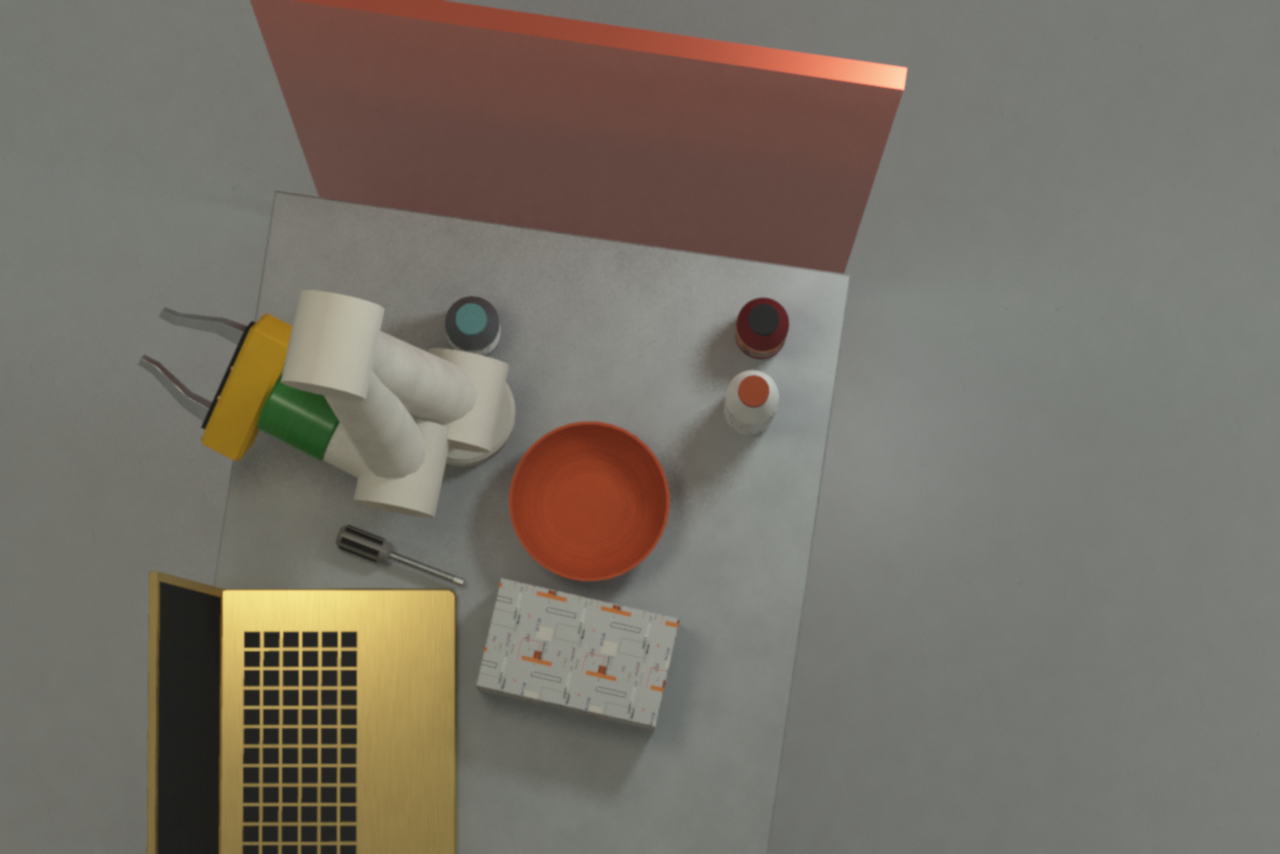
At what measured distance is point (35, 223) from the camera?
6.12 metres

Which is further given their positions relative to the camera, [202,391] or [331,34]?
[202,391]

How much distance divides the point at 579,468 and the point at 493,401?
16.6cm

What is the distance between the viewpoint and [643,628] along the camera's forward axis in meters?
5.08

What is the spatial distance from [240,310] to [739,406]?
1209 mm

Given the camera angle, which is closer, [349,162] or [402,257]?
[402,257]

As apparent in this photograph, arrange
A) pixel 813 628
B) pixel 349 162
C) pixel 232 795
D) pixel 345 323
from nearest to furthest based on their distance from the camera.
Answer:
1. pixel 345 323
2. pixel 232 795
3. pixel 349 162
4. pixel 813 628

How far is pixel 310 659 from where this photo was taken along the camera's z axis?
5.13 m

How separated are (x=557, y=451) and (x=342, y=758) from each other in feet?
1.21

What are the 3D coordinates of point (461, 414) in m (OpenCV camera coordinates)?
(-0.171, -0.012, 5.002)

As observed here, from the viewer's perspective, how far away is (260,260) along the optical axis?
6113mm

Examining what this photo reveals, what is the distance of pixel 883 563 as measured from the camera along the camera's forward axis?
607.8 centimetres

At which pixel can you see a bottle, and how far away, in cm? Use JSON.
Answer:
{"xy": [761, 328], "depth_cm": 506.5}

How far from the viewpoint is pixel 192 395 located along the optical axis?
5040mm

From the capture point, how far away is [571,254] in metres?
5.18

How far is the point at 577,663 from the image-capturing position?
16.647 ft

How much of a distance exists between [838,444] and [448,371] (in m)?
1.21

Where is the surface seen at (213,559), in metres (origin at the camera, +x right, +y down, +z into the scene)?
(-0.496, 0.154, 6.074)
